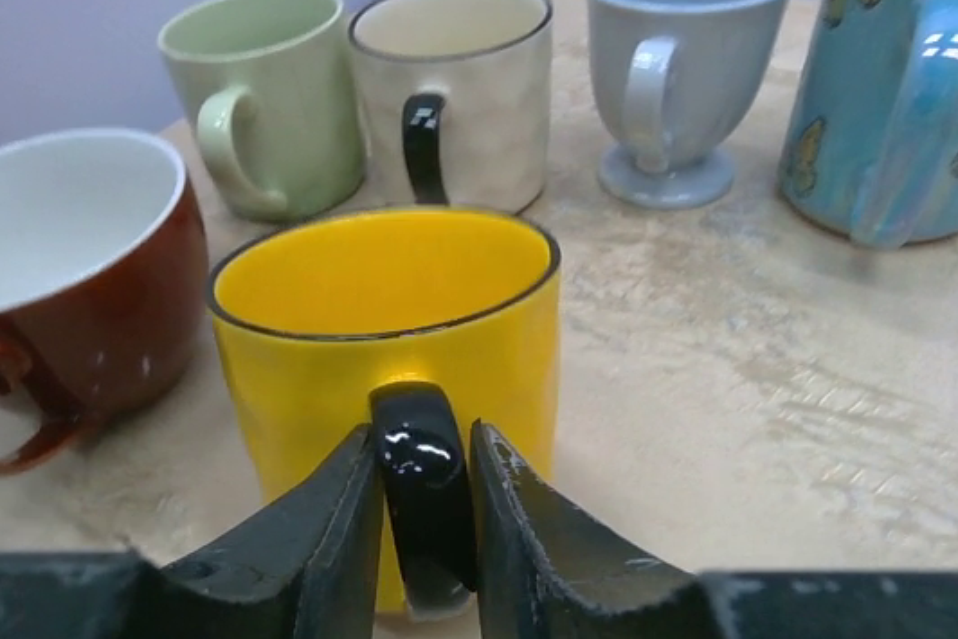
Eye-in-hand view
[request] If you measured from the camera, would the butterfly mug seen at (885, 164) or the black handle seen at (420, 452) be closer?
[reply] I'd say the black handle.
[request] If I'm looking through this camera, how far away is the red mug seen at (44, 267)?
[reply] Maybe 282 mm.
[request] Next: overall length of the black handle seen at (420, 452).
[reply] 43 mm end to end.
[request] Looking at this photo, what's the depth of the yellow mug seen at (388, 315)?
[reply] Close to 218 mm.
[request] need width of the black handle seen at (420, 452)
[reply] Close to 14 mm.
